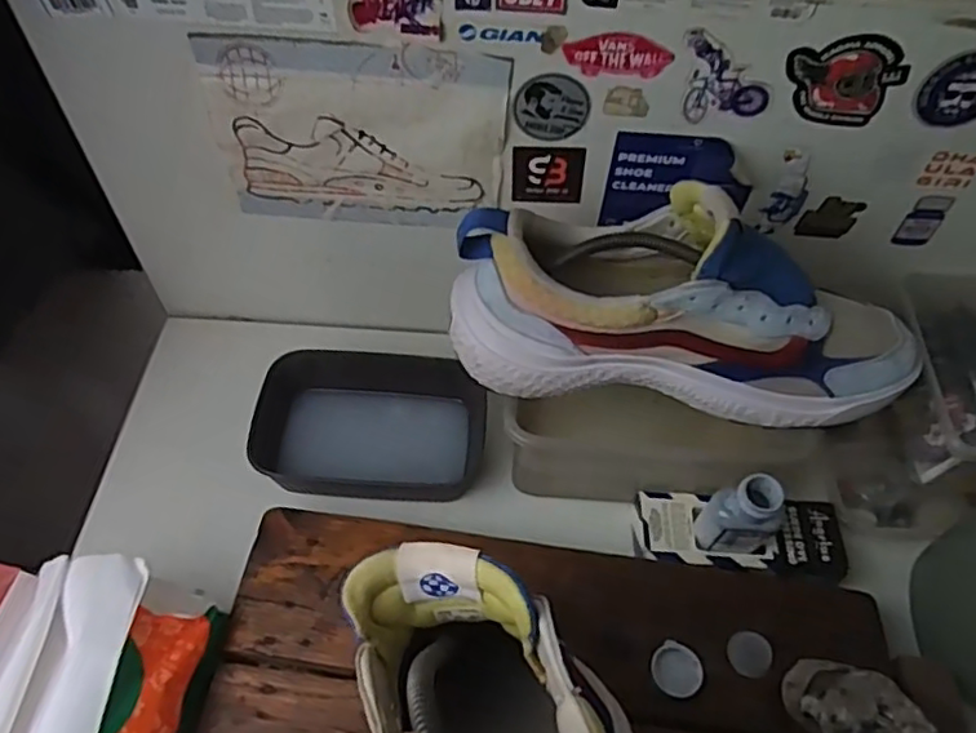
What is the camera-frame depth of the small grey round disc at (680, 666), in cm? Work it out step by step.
Opposite edges: (676, 641), (676, 699)
Physical span across the line of sight ≈ 3.5 cm
Apparent span = 699 - 641 = 58 px
Focal length ≈ 730 px
Depth = focal length · physical span / apparent span = 730 · 3.5 / 58 = 44.1 cm
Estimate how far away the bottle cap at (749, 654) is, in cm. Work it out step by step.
Opposite edges: (749, 630), (749, 678)
Physical span across the line of sight ≈ 3.0 cm
Apparent span = 678 - 630 = 48 px
Depth = focal length · physical span / apparent span = 730 · 3.0 / 48 = 45.6 cm
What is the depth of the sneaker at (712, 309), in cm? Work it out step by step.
Opposite edges: (450, 288), (917, 345)
Physical span across the line of sight ≈ 28.7 cm
Apparent span = √((917 - 450)² + (345 - 288)²) = 470 px
Depth = focal length · physical span / apparent span = 730 · 28.7 / 470 = 44.6 cm
